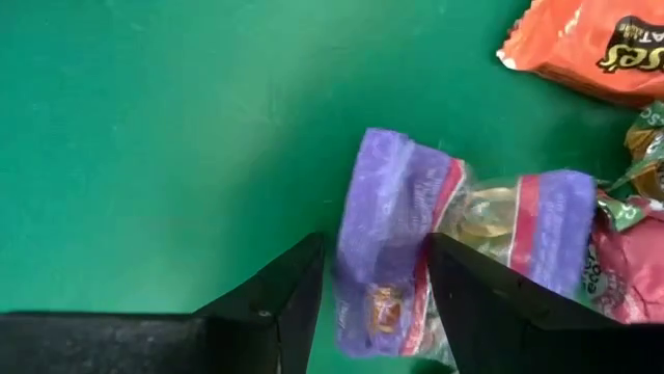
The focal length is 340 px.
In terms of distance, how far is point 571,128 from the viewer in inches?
4.38

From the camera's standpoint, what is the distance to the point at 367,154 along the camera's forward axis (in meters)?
0.097

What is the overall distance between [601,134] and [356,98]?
0.084m

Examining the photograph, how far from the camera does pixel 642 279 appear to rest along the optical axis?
94 millimetres

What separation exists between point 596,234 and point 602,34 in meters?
0.058

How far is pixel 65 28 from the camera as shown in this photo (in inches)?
3.80

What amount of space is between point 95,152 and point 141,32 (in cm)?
3.9

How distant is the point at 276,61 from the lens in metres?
0.102

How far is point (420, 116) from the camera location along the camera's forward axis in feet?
0.354

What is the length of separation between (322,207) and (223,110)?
0.044 meters

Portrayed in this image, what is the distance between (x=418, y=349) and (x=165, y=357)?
0.089 m

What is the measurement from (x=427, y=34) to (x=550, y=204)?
6.2 cm

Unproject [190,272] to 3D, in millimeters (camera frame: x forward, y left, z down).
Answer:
(114, 49, 28)

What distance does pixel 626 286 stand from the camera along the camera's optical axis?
0.310ft

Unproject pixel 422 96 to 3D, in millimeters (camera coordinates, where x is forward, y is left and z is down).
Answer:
(106, -28, -30)

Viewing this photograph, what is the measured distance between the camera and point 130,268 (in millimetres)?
113

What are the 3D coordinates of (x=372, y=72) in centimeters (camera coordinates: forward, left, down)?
(10.4, -1.2, -3.7)

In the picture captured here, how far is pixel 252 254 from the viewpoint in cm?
11.4
